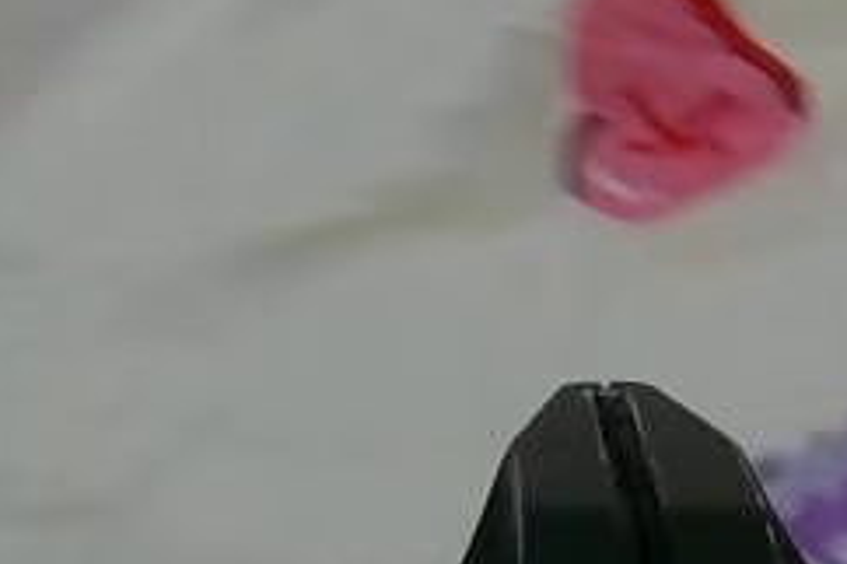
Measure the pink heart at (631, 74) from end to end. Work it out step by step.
Real size ≈ 6.2 cm
Edge pixels: (570, 8), (734, 185)
Apparent size = √((734 − 570)² + (185 − 8)²) = 241 px
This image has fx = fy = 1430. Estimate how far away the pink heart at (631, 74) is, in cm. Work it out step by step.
Distance from the camera = focal length × real size / apparent size = 1430 × 6.2 / 241 = 36.8 cm
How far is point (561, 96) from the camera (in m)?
0.355
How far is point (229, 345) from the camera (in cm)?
33.1
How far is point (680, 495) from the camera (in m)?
0.087
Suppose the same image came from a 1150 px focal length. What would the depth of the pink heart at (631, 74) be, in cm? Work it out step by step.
Distance from the camera = focal length × real size / apparent size = 1150 × 6.2 / 241 = 29.6 cm
